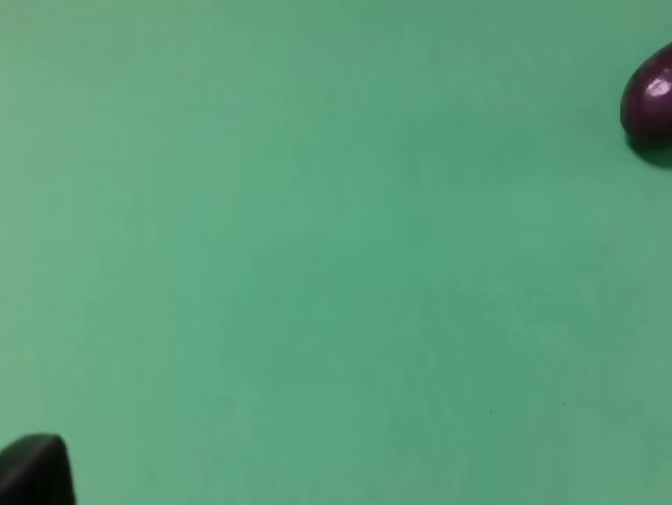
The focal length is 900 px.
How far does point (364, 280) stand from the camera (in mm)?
405

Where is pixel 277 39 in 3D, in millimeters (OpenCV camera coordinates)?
(-31, -114, 486)

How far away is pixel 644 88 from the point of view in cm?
41.1

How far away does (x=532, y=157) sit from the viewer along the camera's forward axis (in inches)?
17.21

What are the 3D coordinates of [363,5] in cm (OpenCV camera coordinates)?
(1.5, -13.6, 49.7)

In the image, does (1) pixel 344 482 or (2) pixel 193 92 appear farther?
(2) pixel 193 92

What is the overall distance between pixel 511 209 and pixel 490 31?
0.378 ft

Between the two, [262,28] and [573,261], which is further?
[262,28]

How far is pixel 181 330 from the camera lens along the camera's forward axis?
15.62 inches

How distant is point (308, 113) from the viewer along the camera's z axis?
458mm

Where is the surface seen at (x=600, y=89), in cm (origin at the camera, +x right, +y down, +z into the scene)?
(13.5, -8.3, 45.8)

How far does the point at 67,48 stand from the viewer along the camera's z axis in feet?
1.604

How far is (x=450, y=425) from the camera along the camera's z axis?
1.204 ft

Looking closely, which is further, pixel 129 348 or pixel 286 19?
pixel 286 19

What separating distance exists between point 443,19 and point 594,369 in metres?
0.214

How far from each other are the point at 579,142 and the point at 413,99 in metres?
0.086

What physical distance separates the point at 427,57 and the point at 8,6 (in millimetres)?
231

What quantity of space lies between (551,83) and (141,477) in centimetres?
27.6

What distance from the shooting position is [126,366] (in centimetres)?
38.9

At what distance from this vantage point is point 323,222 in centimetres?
42.3

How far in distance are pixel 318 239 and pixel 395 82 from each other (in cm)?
10.3
